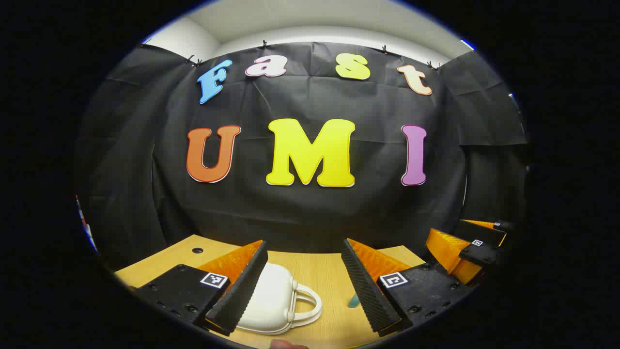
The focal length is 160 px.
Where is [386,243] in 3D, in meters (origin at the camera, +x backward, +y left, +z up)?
(-0.589, -0.357, -0.353)

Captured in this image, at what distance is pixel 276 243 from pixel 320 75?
0.885m

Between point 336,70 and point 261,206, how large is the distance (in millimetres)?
808

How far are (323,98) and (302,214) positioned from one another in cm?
55.6

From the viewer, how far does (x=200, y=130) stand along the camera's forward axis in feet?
1.874

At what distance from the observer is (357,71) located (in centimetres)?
59.0

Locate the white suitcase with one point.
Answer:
[271, 303]

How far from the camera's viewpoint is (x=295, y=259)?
20.62 inches

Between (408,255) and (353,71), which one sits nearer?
(408,255)

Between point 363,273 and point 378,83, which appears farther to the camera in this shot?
point 378,83

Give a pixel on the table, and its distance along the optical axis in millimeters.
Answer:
[329, 276], 422 millimeters

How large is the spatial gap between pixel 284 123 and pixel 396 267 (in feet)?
2.020

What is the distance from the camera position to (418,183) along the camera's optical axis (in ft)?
1.889

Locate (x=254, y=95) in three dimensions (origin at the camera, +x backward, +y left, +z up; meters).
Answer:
(-0.582, 0.252, 0.418)

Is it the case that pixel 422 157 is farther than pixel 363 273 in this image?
Yes

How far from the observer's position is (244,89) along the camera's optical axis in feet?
1.908

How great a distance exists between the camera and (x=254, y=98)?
0.582m

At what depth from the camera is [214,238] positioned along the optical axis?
0.565m

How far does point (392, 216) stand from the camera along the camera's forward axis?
0.586 metres
